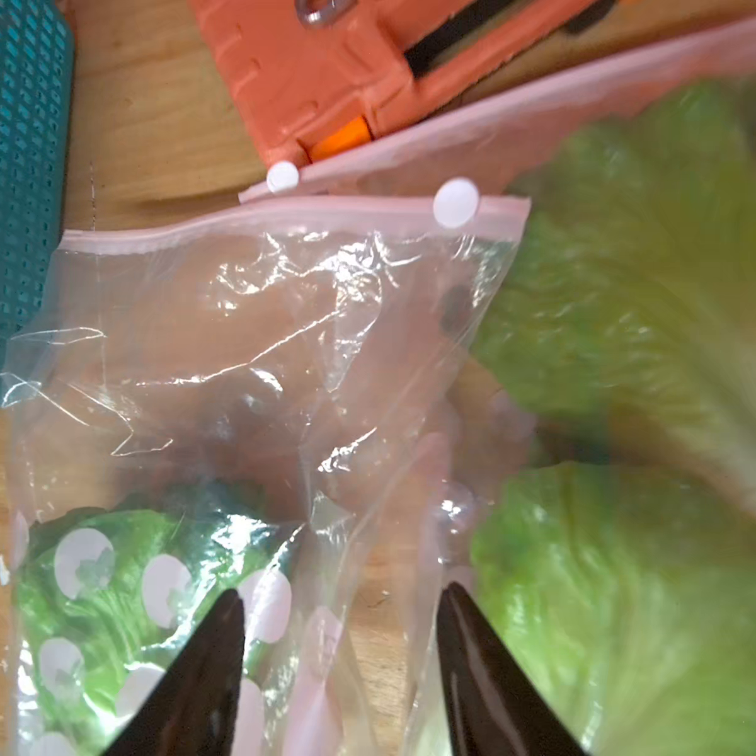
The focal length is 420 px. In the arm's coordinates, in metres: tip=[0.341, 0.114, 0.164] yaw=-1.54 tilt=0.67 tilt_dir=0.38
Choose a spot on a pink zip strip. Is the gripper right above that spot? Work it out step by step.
Pink zip strip: pixel (275, 222)
Going straight down, the gripper lands at: (392, 543)
Gap right in the picture ≈ -0.059 m
Gap up in the picture ≈ 0.133 m
Picture right, in the arm's axes = (cos(yaw), sin(yaw)) = (cos(-1.54), sin(-1.54)) = (0.031, -1.000)
Picture up, in the arm's axes = (-sin(yaw), cos(yaw)) = (1.000, 0.031)
Move = gap right × picture right + gap up × picture up = -0.059 × (0.031, -1.000) + 0.133 × (1.000, 0.031) = (0.131, 0.063) m
New position = tip + move = (0.341, 0.114) + (0.131, 0.063) = (0.472, 0.177) m
Length of the move = √(0.131² + 0.063²) = 0.145 m
Lined up (within 0.02 m)? 0.145 ≥ 0.02, so no
